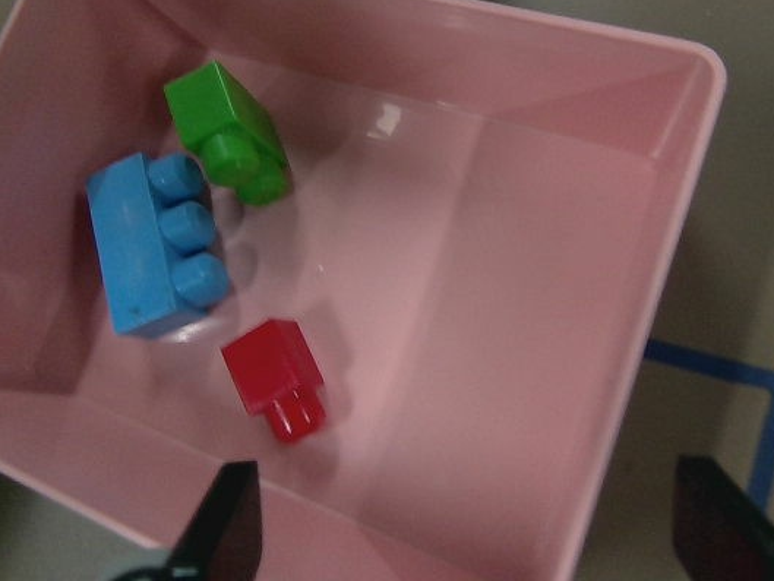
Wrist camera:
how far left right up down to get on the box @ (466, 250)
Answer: 0.015 m right and 0.025 m up should do it.
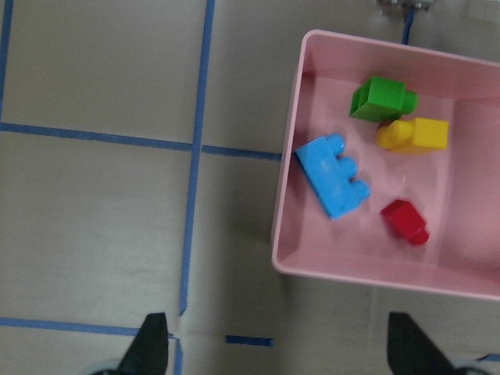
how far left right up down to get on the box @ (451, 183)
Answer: 0.241 m right and 0.029 m up should do it.
